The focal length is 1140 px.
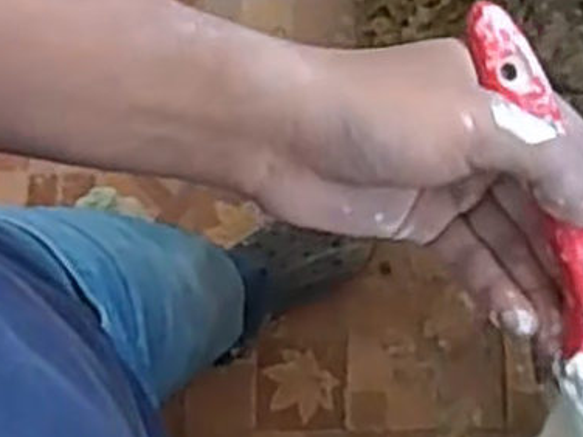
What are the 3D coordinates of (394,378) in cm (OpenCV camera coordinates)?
(13.2, 20.5, 145.5)

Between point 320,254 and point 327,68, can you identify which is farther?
point 320,254

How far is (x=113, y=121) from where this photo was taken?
0.379 metres

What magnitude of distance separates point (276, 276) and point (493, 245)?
99.3cm

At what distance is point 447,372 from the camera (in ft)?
4.729

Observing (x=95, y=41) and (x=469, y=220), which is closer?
(x=95, y=41)

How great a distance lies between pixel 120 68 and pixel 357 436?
3.713 feet

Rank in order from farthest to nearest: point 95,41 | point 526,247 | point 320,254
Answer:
point 320,254 > point 526,247 > point 95,41

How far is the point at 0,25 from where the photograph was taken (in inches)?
14.59

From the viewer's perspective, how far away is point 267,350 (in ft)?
4.923

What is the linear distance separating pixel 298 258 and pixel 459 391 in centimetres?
26.5

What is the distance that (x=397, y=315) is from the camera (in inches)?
58.01

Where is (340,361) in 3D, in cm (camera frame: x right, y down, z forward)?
(6.4, 18.5, 147.7)

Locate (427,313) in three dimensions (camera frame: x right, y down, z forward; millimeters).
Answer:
(175, 123, 1464)

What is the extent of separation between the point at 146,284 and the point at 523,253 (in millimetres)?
356

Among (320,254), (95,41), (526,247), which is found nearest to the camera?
(95,41)

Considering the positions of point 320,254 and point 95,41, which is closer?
point 95,41

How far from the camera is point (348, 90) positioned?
14.60 inches

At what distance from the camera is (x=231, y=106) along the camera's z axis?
1.233 ft

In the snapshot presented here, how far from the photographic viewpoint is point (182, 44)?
374 millimetres

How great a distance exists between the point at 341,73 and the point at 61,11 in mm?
93

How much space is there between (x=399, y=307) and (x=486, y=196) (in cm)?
106.7

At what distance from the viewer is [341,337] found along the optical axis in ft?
4.870
